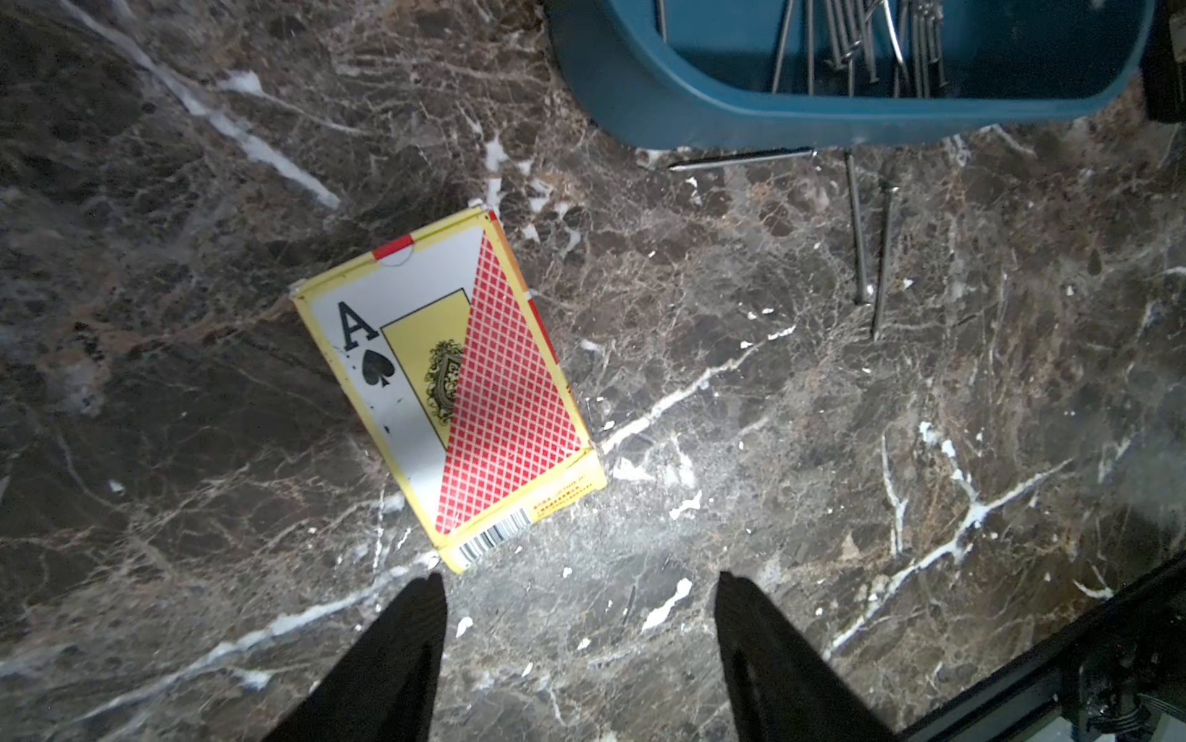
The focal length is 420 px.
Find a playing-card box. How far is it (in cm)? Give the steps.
Position in the image: (422, 318)
Edges: (386, 245), (542, 517)
Apparent span = sqrt((542 - 386)**2 + (517 - 245)**2) = 314 px
Physical span ~ 10.2 cm
Distance from the camera = focal length * physical span / apparent span = 420 * 10.2 / 314 = 13.6 cm
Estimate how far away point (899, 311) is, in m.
0.23
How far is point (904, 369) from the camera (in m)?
0.23
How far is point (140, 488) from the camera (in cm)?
13.2
